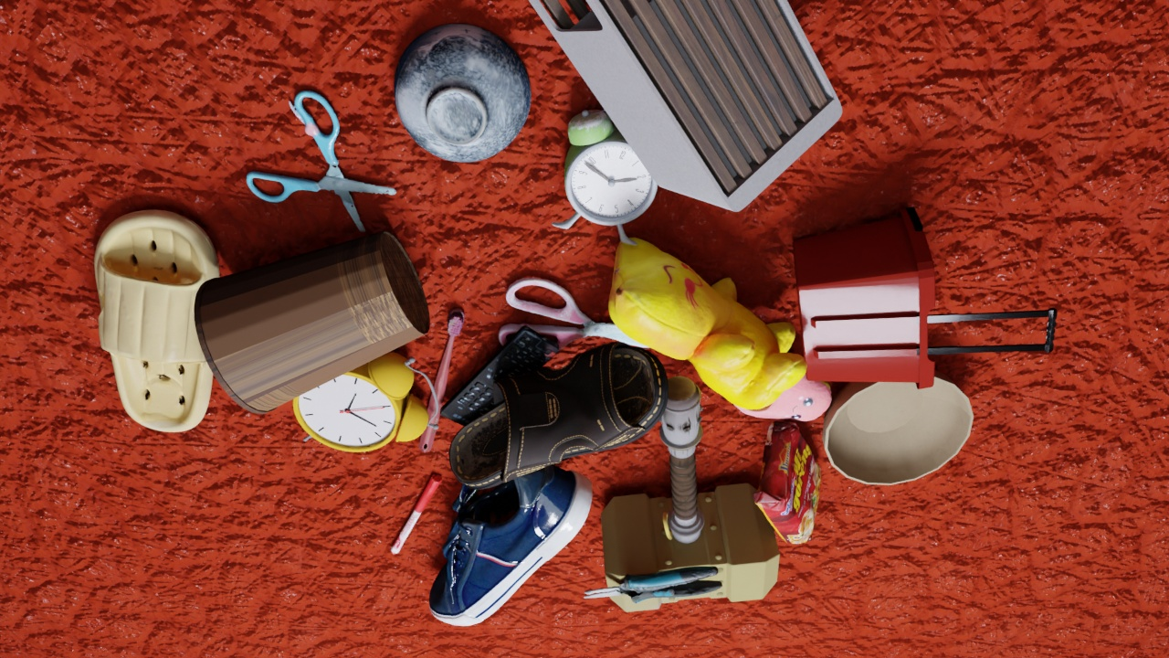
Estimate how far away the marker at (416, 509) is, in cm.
99.1
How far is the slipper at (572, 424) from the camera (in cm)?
79.8
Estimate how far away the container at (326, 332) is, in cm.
76.4
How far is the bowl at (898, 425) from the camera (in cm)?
89.1
